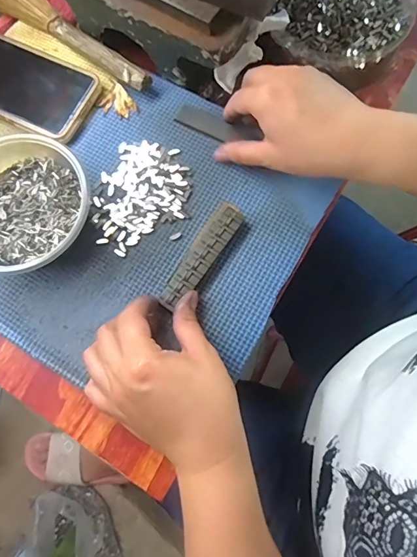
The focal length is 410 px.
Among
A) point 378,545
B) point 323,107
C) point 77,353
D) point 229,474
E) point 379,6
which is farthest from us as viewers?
point 379,6

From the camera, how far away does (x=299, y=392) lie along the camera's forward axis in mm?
529

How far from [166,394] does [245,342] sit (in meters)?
0.095

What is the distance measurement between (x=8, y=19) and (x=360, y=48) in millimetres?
359

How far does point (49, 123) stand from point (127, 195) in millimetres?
103

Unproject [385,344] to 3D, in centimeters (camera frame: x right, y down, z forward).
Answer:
(16.6, 6.1, 39.7)

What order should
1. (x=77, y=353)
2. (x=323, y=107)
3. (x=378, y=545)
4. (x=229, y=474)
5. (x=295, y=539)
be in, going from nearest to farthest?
(x=378, y=545)
(x=229, y=474)
(x=323, y=107)
(x=77, y=353)
(x=295, y=539)

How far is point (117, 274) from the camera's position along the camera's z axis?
0.346 metres

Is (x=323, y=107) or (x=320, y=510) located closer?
(x=323, y=107)

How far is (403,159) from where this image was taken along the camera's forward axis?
0.305m

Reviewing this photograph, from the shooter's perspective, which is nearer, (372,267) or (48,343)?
(48,343)

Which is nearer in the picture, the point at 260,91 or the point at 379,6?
the point at 260,91

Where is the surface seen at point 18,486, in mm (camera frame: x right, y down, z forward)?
(-423, 459, 935)

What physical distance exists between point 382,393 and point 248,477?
0.350ft

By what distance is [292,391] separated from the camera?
53.4 cm

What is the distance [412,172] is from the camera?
0.307m

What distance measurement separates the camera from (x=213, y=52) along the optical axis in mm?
325

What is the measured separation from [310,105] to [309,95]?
10 millimetres

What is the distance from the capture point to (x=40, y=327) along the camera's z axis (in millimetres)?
337

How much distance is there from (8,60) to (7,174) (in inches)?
4.99

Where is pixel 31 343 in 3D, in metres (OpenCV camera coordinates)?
(-0.144, 0.052, 0.335)

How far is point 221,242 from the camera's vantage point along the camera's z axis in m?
0.341

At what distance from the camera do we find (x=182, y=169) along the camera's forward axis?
1.191ft
